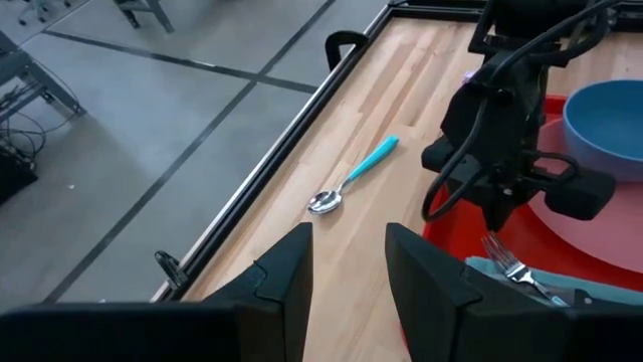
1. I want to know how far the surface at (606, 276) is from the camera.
~36.1 cm.
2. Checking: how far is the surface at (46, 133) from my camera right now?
~245.4 cm.
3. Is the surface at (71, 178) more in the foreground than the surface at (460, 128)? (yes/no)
No.
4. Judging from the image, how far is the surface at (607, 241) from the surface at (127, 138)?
~249.8 cm.
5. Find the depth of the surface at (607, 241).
~37.8 cm.
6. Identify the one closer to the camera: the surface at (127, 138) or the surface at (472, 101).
The surface at (472, 101).
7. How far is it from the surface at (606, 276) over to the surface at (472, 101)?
~28.4 cm.
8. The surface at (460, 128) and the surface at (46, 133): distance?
~313.9 cm.
